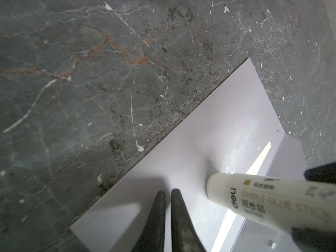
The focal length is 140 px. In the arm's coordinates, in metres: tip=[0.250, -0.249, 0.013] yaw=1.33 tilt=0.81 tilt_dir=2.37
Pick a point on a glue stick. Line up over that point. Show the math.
Glue stick: pixel (272, 196)
Spot straight below the gripper: (163, 198)
Offset right in the picture ≈ 0.036 m
Offset up in the picture ≈ 0.008 m
Picture right, in the arm's axes = (cos(yaw), sin(yaw)) = (cos(1.33), sin(1.33)) = (0.238, 0.971)
Picture up, in the arm's axes = (-sin(yaw), cos(yaw)) = (-0.971, 0.238)
Move = offset right × picture right + offset up × picture up = 0.036 × (0.238, 0.971) + 0.008 × (-0.971, 0.238) = (0.001, 0.037) m
Goal = tip + move = (0.250, -0.249) + (0.001, 0.037) = (0.251, -0.212) m
Distance to move = √(0.001² + 0.037²) = 0.037 m
Lined up before moving (within 0.02 m)? 0.037 ≥ 0.02, so no
